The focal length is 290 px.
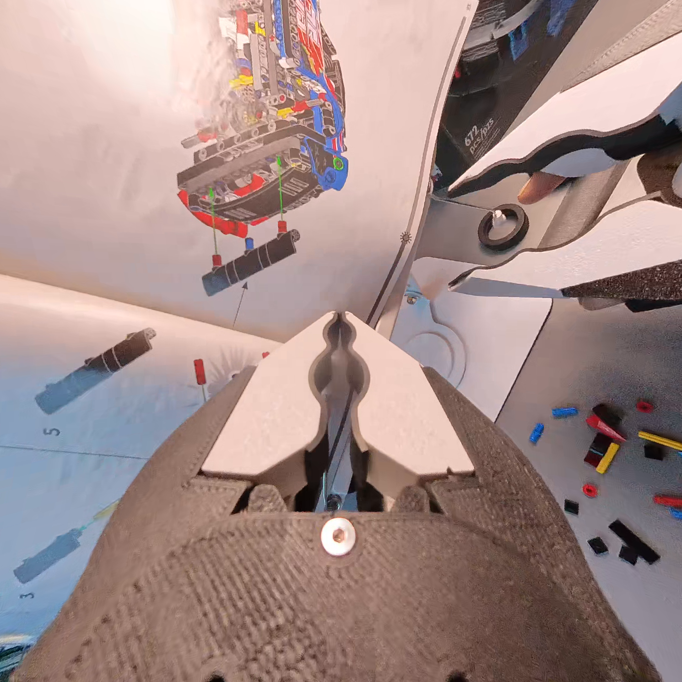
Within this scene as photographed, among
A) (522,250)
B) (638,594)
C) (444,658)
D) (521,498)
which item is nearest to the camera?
(444,658)

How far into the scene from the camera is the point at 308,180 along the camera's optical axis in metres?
0.139

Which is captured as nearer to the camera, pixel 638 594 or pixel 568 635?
pixel 568 635

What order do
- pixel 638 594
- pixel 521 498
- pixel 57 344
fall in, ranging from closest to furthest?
pixel 521 498 < pixel 57 344 < pixel 638 594

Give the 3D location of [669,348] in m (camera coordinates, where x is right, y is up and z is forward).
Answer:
(0.221, -0.005, 0.192)

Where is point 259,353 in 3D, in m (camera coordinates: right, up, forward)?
(-0.040, -0.006, 0.141)

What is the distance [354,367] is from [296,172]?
0.101 m

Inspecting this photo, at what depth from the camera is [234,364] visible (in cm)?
13.4

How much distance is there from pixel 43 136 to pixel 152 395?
0.112 m

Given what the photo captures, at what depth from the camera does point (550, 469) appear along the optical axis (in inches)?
8.86

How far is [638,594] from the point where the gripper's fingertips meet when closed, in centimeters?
25.9

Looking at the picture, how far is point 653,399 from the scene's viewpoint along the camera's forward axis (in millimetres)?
193

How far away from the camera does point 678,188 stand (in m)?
0.108

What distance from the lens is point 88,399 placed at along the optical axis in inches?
4.61

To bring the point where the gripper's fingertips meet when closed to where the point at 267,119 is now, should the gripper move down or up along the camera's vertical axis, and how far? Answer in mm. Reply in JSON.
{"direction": "up", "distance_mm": 90}

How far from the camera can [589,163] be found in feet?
0.456

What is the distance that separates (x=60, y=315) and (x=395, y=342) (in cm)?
29.6

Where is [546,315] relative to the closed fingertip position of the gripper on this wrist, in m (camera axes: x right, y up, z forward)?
(0.175, 0.007, 0.092)

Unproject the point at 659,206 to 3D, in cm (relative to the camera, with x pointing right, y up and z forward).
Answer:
(11.1, 4.7, 10.0)

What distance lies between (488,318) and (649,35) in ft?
0.657

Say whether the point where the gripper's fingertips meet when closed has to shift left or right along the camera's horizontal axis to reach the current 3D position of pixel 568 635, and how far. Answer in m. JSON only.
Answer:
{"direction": "right", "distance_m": 0.032}

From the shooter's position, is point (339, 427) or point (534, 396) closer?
point (339, 427)

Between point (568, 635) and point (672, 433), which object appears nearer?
point (568, 635)

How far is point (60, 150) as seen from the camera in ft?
0.382

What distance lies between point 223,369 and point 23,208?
3.98 inches

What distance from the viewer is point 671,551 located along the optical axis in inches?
6.91

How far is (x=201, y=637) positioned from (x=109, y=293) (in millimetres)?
136
